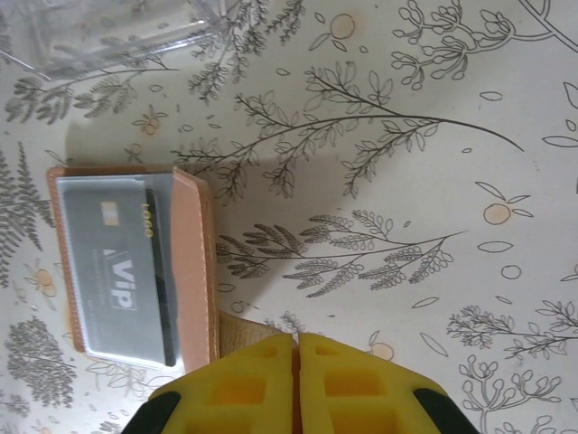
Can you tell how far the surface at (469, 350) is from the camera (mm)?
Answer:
That's 141 millimeters.
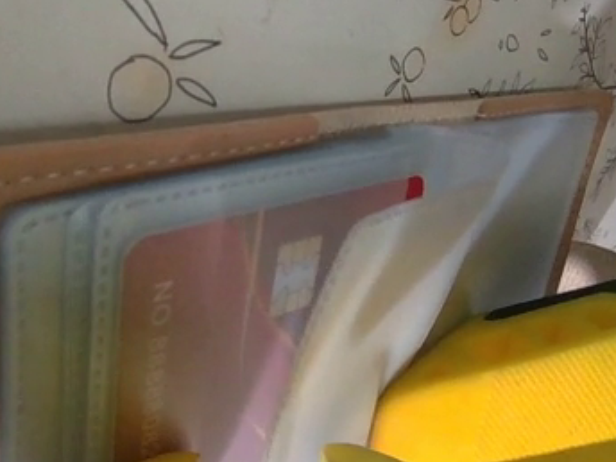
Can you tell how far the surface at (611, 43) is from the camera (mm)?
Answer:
That's 169 millimeters.
